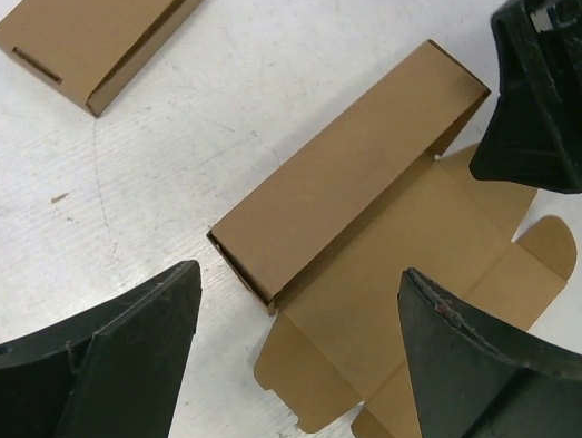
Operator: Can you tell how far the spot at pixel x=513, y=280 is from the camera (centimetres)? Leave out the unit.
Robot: 32.8
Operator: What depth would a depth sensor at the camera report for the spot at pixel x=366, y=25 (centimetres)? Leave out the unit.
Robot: 36.2
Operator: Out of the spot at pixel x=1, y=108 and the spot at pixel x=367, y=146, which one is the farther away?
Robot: spot at pixel x=1, y=108
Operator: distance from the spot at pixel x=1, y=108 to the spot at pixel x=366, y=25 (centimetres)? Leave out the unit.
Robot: 28.5
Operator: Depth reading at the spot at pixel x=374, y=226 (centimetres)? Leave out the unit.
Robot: 32.8
